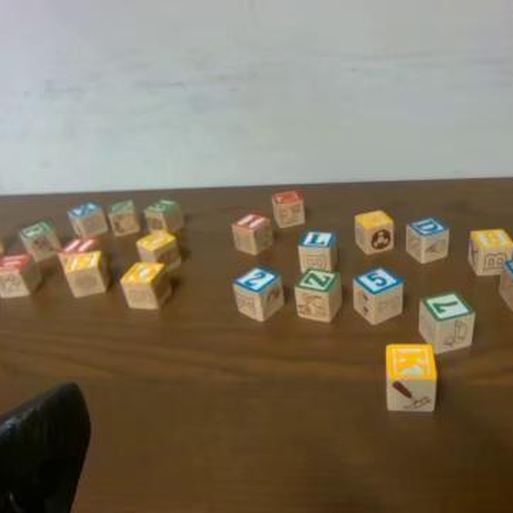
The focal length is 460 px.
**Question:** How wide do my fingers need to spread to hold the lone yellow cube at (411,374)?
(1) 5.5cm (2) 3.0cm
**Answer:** 2

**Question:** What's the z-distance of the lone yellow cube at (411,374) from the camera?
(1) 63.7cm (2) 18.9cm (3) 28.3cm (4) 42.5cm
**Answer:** 3

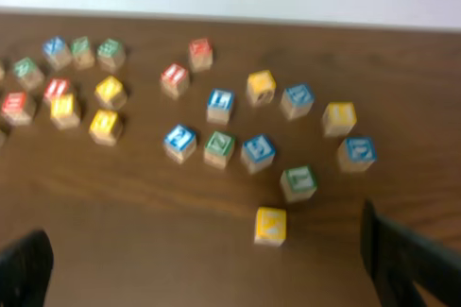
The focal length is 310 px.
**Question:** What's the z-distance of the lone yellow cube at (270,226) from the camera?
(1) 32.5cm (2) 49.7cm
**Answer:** 1

